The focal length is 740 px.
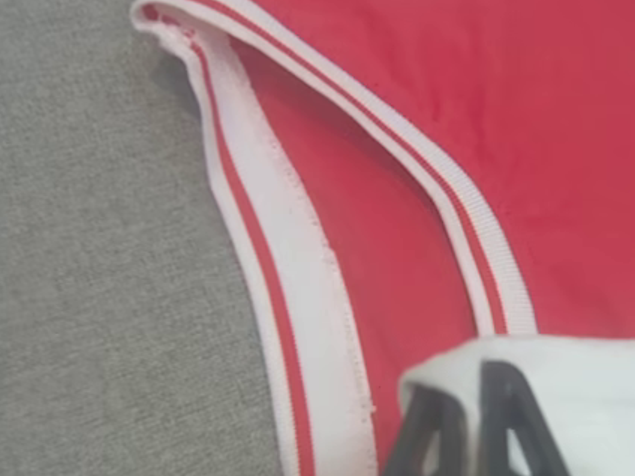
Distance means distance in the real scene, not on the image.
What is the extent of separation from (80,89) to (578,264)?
0.467 feet

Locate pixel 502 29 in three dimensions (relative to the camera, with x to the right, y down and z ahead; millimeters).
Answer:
(57, -65, 229)

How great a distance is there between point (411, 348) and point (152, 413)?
60mm

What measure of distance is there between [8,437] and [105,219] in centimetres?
5.5

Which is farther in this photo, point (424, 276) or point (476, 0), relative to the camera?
point (476, 0)

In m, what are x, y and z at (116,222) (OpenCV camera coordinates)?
(-0.048, -0.003, 0.199)

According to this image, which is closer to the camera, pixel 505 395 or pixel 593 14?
pixel 505 395

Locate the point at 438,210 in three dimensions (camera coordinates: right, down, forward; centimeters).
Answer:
(3.2, -0.7, 19.8)

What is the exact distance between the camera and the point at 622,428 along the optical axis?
0.115 meters

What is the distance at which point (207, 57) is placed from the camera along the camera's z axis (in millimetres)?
217

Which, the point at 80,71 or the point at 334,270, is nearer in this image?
the point at 334,270

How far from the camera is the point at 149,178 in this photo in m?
0.206

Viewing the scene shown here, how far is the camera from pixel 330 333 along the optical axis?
0.598 ft

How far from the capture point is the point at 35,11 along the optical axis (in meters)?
0.235

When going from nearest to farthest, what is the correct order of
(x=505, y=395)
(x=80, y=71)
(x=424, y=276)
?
(x=505, y=395)
(x=424, y=276)
(x=80, y=71)

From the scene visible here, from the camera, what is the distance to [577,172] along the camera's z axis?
0.207 metres

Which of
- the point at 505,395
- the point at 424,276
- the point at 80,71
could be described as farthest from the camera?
the point at 80,71

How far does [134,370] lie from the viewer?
182mm

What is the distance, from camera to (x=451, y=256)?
0.192 metres

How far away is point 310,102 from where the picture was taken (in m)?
0.211

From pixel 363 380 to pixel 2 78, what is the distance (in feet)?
0.419

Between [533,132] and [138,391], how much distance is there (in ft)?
0.411

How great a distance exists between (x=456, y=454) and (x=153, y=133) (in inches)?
5.92
